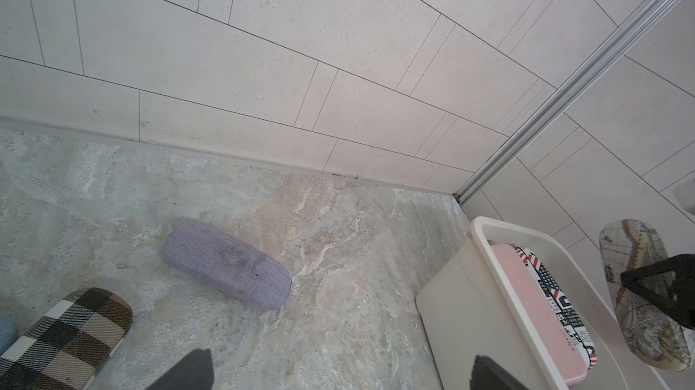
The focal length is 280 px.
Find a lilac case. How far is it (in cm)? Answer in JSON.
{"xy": [226, 270], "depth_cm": 33.2}
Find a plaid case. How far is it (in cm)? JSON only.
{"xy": [45, 366], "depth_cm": 21.6}
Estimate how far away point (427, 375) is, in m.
0.401
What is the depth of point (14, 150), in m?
0.340
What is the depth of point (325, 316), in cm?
38.9
